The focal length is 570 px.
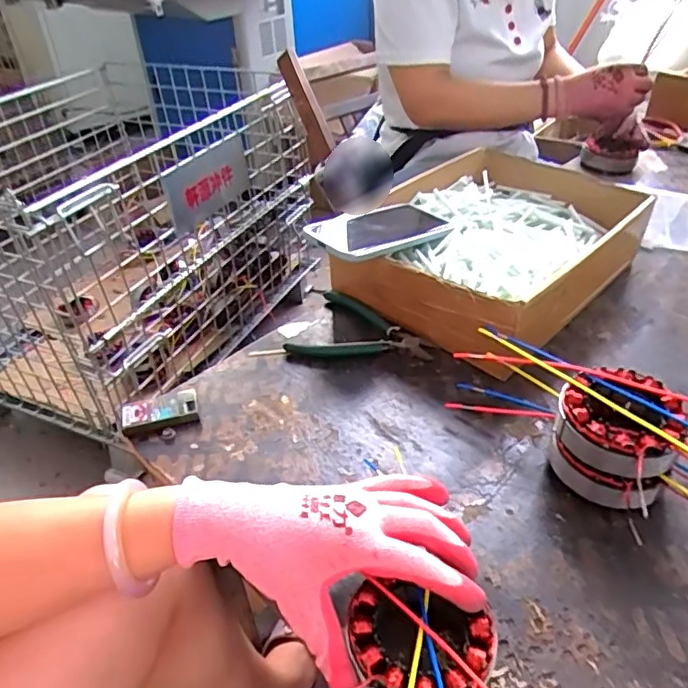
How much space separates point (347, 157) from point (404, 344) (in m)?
0.66

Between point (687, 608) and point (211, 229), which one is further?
point (211, 229)

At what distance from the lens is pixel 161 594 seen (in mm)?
376

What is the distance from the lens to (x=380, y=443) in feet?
1.62

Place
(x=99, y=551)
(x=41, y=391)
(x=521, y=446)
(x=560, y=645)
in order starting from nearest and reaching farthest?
(x=99, y=551)
(x=560, y=645)
(x=521, y=446)
(x=41, y=391)

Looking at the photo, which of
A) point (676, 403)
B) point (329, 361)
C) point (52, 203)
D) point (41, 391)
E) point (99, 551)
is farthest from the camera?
point (41, 391)

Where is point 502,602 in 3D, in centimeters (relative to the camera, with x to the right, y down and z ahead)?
(10.7, 17.4, 38.4)

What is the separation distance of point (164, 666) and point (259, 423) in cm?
20.7

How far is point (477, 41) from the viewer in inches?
36.47

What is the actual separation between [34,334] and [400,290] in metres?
0.84

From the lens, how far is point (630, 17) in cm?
129.2

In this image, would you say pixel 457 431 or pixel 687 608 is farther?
pixel 457 431

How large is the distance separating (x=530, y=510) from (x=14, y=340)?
1.07 m

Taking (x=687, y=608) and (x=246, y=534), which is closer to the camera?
(x=246, y=534)

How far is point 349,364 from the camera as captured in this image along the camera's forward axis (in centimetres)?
57.1

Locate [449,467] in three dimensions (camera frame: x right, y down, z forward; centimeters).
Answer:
(8.7, 10.1, 46.8)

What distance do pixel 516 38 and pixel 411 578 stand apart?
0.95 meters

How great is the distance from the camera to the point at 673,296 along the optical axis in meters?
0.66

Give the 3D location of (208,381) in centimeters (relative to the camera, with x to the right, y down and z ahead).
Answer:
(-13.3, 3.7, 55.9)

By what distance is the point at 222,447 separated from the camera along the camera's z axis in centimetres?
49.6

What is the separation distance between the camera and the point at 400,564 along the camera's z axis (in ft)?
1.08

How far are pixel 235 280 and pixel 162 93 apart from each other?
737mm

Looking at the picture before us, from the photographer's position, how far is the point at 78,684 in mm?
349
